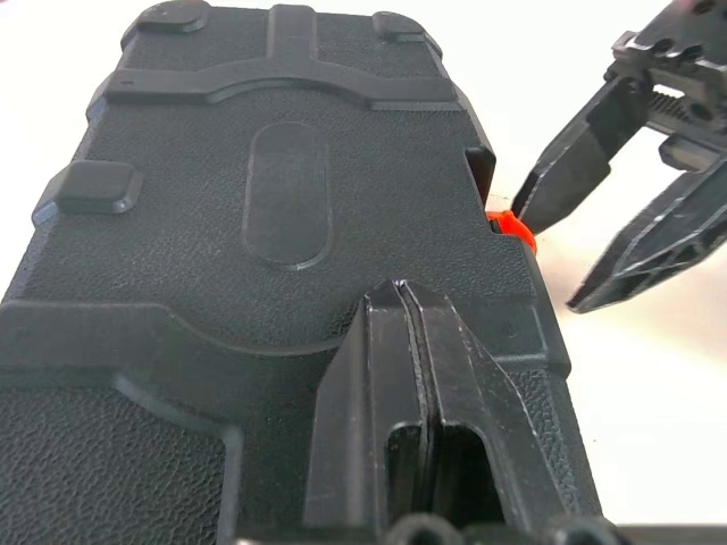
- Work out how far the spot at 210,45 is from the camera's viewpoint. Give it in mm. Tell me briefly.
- The distance between the lens and the spot at 210,45 is 168 millimeters.
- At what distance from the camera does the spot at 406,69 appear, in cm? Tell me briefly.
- The z-distance from the camera to the spot at 406,69 is 16.5 centimeters.
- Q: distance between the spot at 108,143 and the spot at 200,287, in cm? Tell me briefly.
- A string stretched from the spot at 108,143 to the spot at 200,287 would measure 6.0 centimeters.
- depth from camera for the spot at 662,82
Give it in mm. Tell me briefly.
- Along the camera's viewing axis, the spot at 662,82 is 148 millimeters out.
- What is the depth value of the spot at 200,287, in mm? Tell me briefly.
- From the viewpoint of this photo, the spot at 200,287 is 106 millimeters away.
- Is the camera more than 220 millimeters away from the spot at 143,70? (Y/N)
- N
